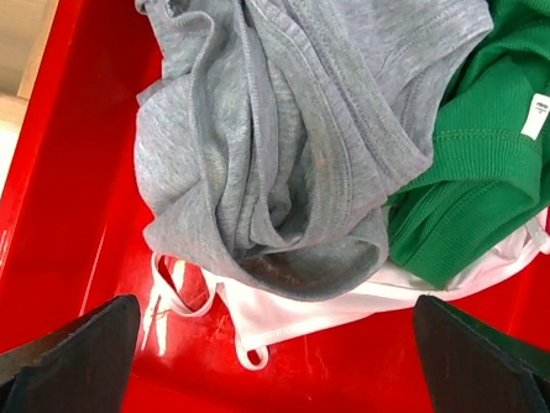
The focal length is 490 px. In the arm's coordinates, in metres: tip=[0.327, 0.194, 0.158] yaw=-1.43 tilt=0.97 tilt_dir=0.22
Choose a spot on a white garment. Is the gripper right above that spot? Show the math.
White garment: at (268, 319)
Going straight down, the gripper lands at: (293, 303)
Offset right in the image ≈ -0.021 m
Offset up in the image ≈ -0.010 m
Image right, in the arm's axes = (cos(yaw), sin(yaw)) = (cos(-1.43), sin(-1.43)) = (0.140, -0.990)
Image up, in the arm's axes = (-sin(yaw), cos(yaw)) = (0.990, 0.140)
Move = offset right · image right + offset up · image up = -0.021 · (0.140, -0.990) + (-0.010) · (0.990, 0.140) = (-0.013, 0.019) m
Target = tip + move = (0.327, 0.194) + (-0.013, 0.019) = (0.314, 0.213) m
Length of the move = √((-0.013)² + 0.019²) = 0.023 m
Lined up (within 0.02 m)? 0.023 ≥ 0.02, so no
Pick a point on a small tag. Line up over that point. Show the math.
Small tag: at (540, 103)
Going straight down, the gripper lands at: (293, 303)
Offset right in the image ≈ 0.108 m
Offset up in the image ≈ 0.085 m
Image right, in the arm's axes = (cos(yaw), sin(yaw)) = (cos(-1.43), sin(-1.43)) = (0.140, -0.990)
Image up, in the arm's axes = (-sin(yaw), cos(yaw)) = (0.990, 0.140)
Move = offset right · image right + offset up · image up = 0.108 · (0.140, -0.990) + 0.085 · (0.990, 0.140) = (0.099, -0.095) m
Target = tip + move = (0.327, 0.194) + (0.099, -0.095) = (0.426, 0.099) m
Length of the move = √(0.099² + (-0.095)²) = 0.137 m
Lined up already (within 0.02 m)? 0.137 ≥ 0.02, so no
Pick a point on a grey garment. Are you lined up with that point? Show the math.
Grey garment: at (313, 55)
Going straight down, the gripper lands at: (293, 303)
Offset right in the image ≈ 0.013 m
Offset up in the image ≈ 0.082 m
Image right, in the arm's axes = (cos(yaw), sin(yaw)) = (cos(-1.43), sin(-1.43)) = (0.140, -0.990)
Image up, in the arm's axes = (-sin(yaw), cos(yaw)) = (0.990, 0.140)
Move = offset right · image right + offset up · image up = 0.013 · (0.140, -0.990) + 0.082 · (0.990, 0.140) = (0.083, -0.001) m
Target = tip + move = (0.327, 0.194) + (0.083, -0.001) = (0.410, 0.193) m
Length of the move = √(0.083² + (-0.001)²) = 0.083 m
Lined up (within 0.02 m)? 0.083 ≥ 0.02, so no
